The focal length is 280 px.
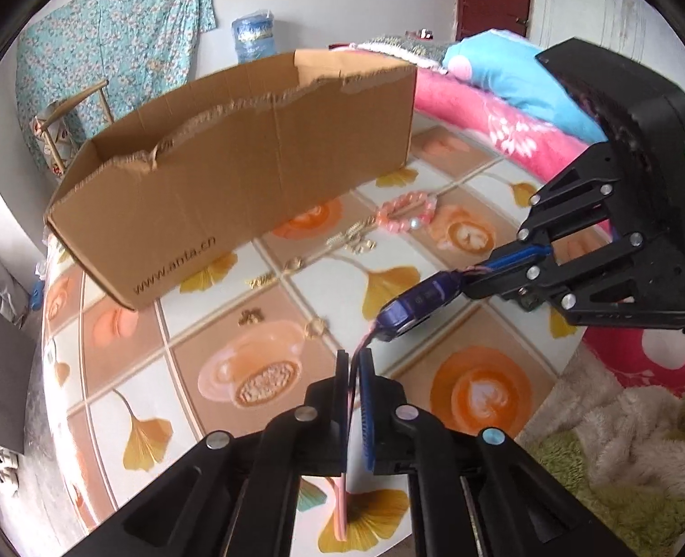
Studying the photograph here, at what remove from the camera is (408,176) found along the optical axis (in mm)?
256

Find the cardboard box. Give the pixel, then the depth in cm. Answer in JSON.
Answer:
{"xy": [238, 167], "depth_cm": 16.1}

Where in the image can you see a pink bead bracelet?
[408,209]

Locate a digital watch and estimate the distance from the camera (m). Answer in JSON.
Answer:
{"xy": [415, 301], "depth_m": 0.126}

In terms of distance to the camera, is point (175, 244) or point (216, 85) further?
point (216, 85)

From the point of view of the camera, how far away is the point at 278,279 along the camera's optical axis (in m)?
0.189

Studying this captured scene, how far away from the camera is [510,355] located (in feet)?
0.478

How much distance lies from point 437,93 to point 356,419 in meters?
0.491

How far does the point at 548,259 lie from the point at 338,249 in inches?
5.49

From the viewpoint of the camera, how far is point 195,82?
0.744 ft

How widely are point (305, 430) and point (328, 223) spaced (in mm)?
173

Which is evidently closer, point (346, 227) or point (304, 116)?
point (304, 116)

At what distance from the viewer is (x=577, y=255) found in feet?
0.617

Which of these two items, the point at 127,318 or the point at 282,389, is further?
the point at 127,318

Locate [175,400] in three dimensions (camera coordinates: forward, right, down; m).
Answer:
(0.138, -0.104, 0.074)

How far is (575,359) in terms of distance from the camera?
0.137 meters

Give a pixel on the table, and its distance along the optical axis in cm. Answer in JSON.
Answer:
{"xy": [474, 395], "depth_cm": 13.4}

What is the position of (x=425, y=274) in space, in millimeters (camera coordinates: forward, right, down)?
(186, 57, -3)

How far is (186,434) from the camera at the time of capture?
0.126 meters

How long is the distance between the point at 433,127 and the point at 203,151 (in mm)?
301

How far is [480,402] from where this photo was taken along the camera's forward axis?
131 mm
